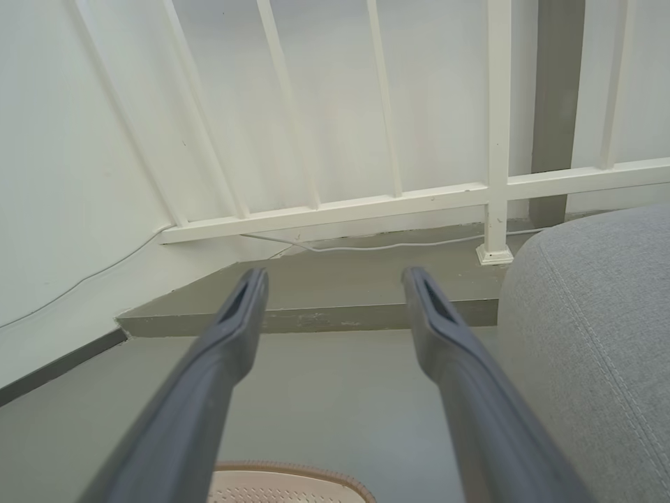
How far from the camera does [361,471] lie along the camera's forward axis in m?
0.523

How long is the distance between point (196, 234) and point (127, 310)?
0.995ft

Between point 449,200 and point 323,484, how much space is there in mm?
560

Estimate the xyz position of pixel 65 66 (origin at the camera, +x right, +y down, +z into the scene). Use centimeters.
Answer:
(-57.9, -39.9, 69.3)

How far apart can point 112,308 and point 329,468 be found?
72.5cm

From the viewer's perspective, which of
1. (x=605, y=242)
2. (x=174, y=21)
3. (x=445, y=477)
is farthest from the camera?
(x=174, y=21)

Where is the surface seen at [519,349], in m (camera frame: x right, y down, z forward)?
(0.202, 0.107, 0.378)

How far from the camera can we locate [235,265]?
104.9cm

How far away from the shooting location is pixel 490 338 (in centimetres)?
68.2

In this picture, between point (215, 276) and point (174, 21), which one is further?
point (215, 276)

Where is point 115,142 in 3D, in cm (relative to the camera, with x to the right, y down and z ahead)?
(-52.4, -26.0, 78.8)

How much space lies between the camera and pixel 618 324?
0.268m

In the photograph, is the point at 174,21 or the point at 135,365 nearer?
the point at 174,21

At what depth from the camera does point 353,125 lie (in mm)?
895

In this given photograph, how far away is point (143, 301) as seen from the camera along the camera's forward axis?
0.944m

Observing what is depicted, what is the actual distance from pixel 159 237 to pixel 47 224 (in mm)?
247

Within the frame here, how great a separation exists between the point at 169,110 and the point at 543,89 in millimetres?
879

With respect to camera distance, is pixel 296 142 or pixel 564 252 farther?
pixel 296 142

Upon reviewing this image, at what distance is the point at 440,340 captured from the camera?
0.083 m

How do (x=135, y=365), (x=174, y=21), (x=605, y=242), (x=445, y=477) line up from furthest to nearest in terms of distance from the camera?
1. (x=135, y=365)
2. (x=174, y=21)
3. (x=445, y=477)
4. (x=605, y=242)

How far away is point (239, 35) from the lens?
0.827 metres

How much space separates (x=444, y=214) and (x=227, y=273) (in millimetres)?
648

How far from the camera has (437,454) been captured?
1.706ft
